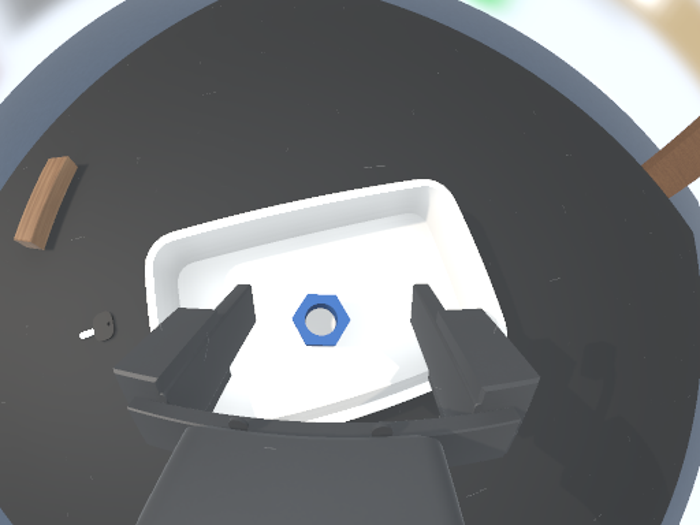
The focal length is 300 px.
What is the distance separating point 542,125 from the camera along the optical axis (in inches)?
15.26

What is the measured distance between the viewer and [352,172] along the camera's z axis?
0.296 metres

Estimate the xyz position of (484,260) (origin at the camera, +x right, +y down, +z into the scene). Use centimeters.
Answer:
(13.7, -0.2, 28.2)

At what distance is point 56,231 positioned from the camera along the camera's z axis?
230mm

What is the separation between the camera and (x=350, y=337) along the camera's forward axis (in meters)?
0.238

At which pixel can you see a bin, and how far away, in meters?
[328,257], 0.259 meters

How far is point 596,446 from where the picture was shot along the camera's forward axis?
0.224 m

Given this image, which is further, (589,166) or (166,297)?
(589,166)

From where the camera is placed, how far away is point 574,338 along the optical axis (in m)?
0.267

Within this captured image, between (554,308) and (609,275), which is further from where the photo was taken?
(609,275)

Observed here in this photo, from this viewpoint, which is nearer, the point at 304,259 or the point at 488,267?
the point at 304,259

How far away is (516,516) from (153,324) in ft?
1.234

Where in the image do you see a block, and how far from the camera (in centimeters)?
(45, 203), 21.3 centimeters

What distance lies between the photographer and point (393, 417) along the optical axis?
22.2 centimetres

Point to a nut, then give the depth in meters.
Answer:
[320, 301], 0.225 meters

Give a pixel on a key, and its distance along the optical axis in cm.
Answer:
(101, 327), 20.7 cm

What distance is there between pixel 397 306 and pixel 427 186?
106 millimetres

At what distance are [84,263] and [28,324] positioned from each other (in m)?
0.115

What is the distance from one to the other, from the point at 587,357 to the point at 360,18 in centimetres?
64.8

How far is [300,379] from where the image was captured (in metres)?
0.222

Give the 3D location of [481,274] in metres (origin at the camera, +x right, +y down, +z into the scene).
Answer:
(0.104, 0.009, 0.219)
